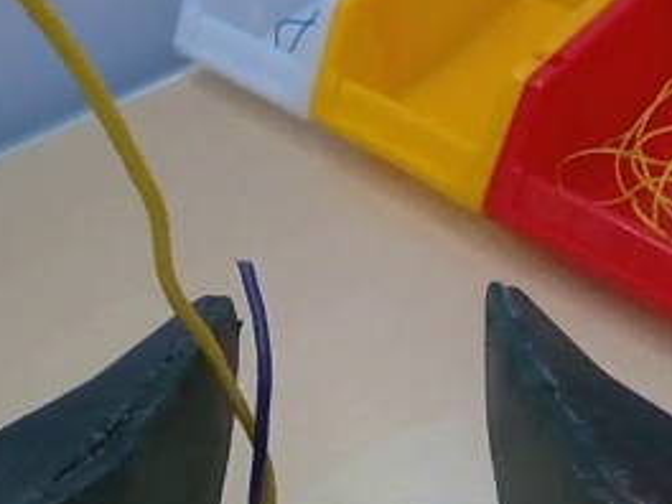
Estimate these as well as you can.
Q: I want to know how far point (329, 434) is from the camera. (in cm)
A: The camera is 43.2 centimeters from point (329, 434).
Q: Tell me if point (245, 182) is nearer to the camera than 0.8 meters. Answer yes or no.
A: yes
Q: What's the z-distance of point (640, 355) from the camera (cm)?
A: Point (640, 355) sits about 42.2 centimeters away.
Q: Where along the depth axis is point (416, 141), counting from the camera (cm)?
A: Estimated at 47.9 centimeters.
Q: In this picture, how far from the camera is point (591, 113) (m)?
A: About 0.463 meters.
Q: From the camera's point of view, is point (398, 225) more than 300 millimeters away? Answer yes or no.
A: yes
